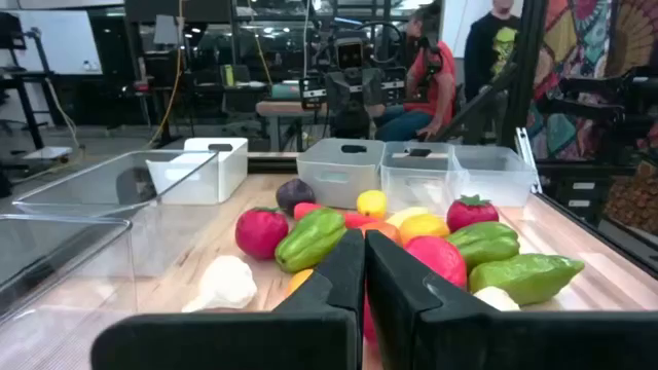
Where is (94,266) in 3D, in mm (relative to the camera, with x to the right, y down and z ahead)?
(-197, 65, 273)

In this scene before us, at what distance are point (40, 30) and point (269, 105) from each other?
3.266m

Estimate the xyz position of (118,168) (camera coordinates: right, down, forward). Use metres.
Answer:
(-0.348, -0.033, 0.539)

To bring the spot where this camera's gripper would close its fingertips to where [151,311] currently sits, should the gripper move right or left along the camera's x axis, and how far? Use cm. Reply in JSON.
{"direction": "left", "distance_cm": 19.8}

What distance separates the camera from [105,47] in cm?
373.0

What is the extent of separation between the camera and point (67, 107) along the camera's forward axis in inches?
155.79

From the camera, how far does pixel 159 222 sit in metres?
0.388

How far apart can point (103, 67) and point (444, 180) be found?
14.862ft

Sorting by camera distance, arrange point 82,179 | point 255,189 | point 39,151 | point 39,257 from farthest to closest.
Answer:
point 39,151
point 255,189
point 82,179
point 39,257

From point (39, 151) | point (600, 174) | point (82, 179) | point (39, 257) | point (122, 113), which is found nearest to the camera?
point (39, 257)

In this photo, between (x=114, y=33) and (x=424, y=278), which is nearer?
(x=424, y=278)

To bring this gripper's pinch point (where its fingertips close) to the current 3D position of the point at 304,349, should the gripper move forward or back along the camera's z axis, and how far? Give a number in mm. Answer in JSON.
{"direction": "back", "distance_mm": 73}

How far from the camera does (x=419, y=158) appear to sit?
0.718 m

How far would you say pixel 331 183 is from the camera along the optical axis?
545 mm

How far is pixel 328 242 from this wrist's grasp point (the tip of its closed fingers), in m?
0.298

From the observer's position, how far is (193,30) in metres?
3.557

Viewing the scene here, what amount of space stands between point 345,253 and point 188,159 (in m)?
0.550

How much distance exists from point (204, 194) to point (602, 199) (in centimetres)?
85.8

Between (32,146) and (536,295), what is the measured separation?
4.815 m

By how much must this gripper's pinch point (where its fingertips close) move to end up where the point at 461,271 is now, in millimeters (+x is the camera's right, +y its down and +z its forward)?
(117, 63, 217)

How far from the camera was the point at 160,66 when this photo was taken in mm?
3463

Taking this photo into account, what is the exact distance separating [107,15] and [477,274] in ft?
15.328

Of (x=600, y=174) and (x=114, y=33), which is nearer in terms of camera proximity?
(x=600, y=174)

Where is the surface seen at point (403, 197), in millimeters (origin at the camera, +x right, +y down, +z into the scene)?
(117, 15, 549)

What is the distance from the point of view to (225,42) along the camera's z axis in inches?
143.05

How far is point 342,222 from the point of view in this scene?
0.428 meters
